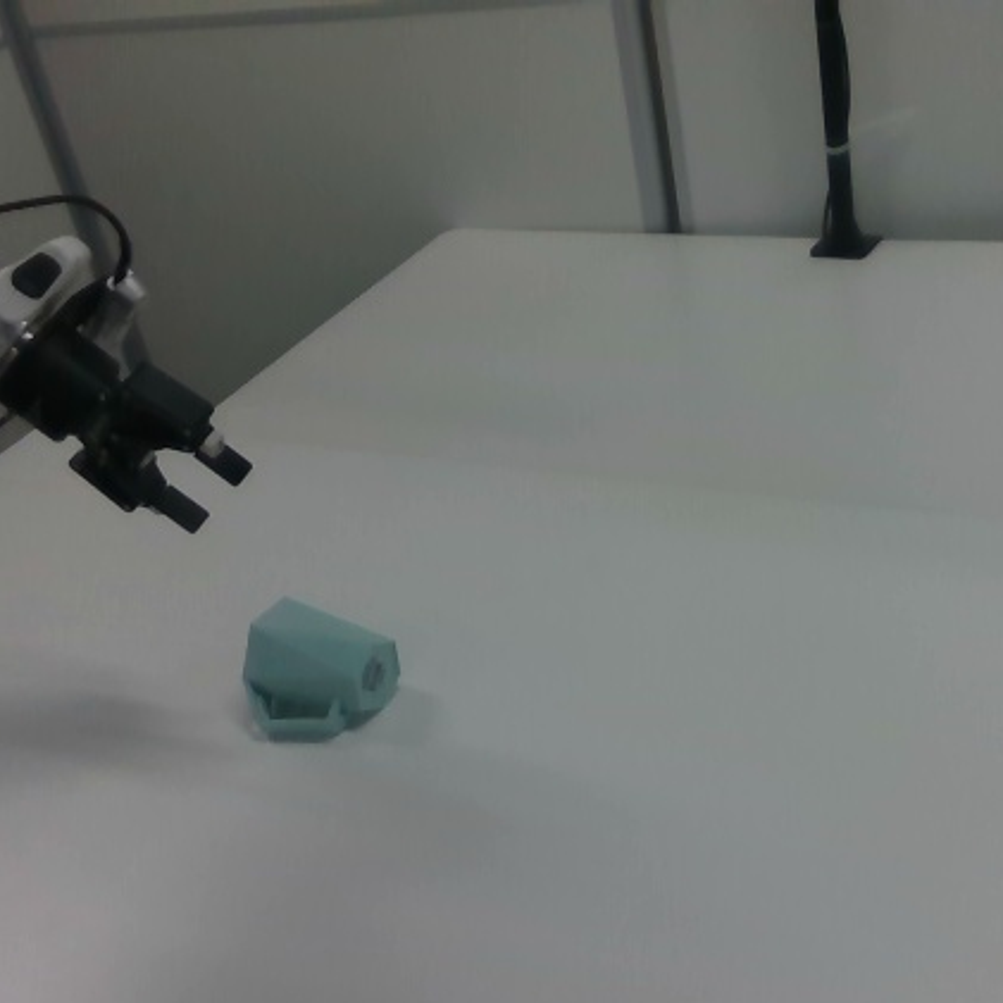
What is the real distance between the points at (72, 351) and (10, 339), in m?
0.042
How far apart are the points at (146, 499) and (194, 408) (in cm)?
11.7
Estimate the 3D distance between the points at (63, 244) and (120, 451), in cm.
15.4
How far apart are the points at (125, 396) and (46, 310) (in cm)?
8.0
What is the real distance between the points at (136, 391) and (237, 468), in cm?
8.9
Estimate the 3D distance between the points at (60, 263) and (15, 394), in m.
0.098
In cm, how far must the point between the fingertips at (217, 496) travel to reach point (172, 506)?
4.8
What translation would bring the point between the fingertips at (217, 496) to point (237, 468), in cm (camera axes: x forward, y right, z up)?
-3.8, 2.5, 1.9
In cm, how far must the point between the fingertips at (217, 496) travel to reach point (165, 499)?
5.1
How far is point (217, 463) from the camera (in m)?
1.044
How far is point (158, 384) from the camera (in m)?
1.019
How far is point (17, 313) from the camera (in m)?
0.999
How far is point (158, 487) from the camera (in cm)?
111.3
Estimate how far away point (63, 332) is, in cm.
102.7
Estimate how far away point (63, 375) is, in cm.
101.7
